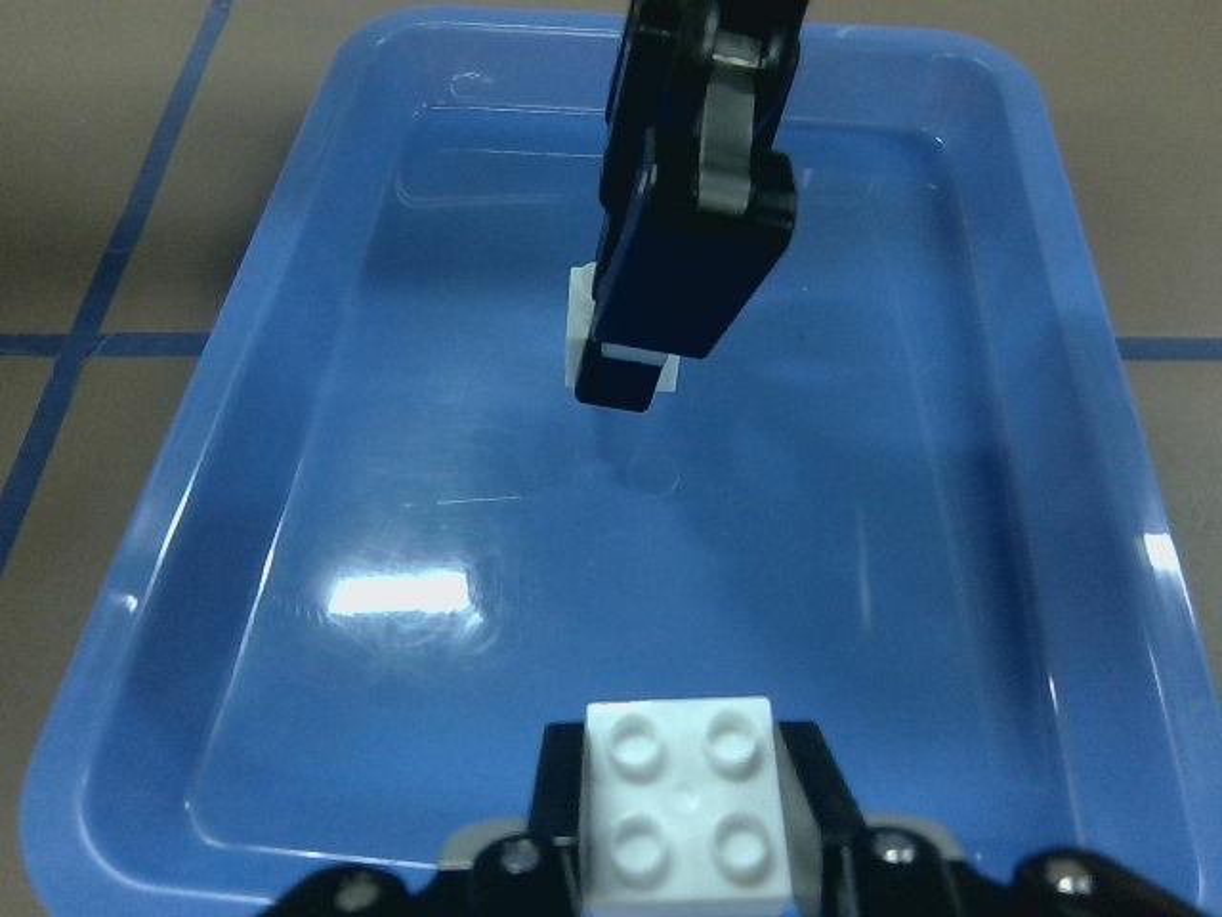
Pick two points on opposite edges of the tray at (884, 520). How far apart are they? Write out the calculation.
Actual span ≈ 26.3 cm
Edge pixels: (159, 463), (1146, 457)
Apparent span = √((1146 - 159)² + (463 - 457)²) = 987 px
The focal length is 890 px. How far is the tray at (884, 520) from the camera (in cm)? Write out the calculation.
Distance from the camera = focal length · actual span / apparent span = 890 · 26.3 / 987 = 23.7 cm
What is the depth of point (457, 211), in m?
0.333
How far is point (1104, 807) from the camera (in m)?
0.207
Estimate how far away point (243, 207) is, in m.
0.337
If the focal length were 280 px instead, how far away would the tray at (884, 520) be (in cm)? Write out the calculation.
Distance from the camera = focal length · actual span / apparent span = 280 · 26.3 / 987 = 7.5 cm
